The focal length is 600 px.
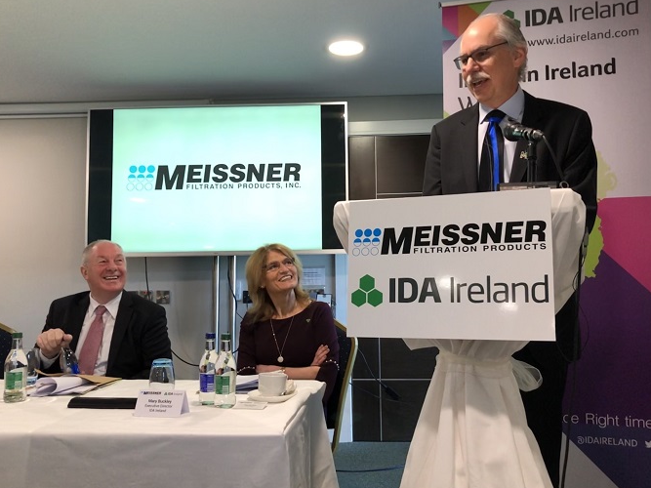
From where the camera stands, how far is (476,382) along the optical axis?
1.37 m

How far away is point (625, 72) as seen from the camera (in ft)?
8.22

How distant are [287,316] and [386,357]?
1480mm

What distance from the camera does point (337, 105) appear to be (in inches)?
156

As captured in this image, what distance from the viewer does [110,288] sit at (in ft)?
9.12

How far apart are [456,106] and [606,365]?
1.29 m

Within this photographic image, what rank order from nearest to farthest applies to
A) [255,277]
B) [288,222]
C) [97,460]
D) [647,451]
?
1. [97,460]
2. [647,451]
3. [255,277]
4. [288,222]

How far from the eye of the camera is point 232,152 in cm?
401

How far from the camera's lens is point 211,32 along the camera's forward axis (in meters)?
3.23

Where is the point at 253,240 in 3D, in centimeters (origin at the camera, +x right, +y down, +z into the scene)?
(-48, -2, 398)

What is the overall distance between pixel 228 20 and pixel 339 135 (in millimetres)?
1139

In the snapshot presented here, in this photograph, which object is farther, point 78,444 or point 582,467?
point 582,467

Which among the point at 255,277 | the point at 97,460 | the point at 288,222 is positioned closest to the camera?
the point at 97,460

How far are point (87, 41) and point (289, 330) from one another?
1990 millimetres

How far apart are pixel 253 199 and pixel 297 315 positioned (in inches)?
54.0

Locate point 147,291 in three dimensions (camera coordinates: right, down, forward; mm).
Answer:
(-1262, 336, 4294)

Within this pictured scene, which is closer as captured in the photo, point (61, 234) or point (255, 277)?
point (255, 277)

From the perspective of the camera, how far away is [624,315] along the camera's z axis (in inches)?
96.5

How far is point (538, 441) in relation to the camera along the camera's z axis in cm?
170

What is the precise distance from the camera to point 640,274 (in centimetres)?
243

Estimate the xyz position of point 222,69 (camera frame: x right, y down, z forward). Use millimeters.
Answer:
(-655, -1103, 3800)

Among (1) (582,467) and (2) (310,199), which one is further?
(2) (310,199)

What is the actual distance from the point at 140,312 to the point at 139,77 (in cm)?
187
